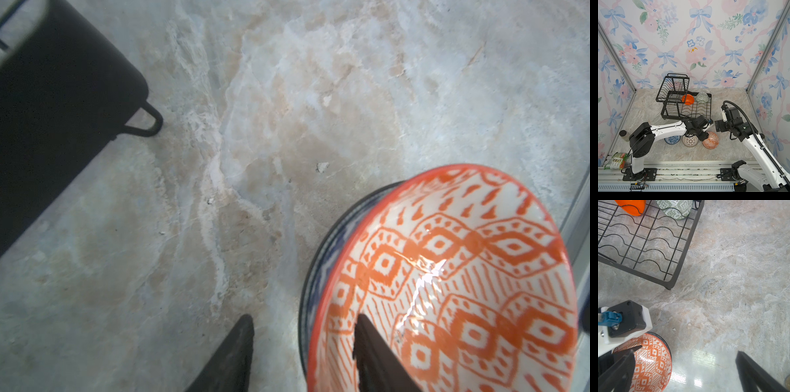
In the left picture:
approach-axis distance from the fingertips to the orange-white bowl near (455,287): 0.026 meters
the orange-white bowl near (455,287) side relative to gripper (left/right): right
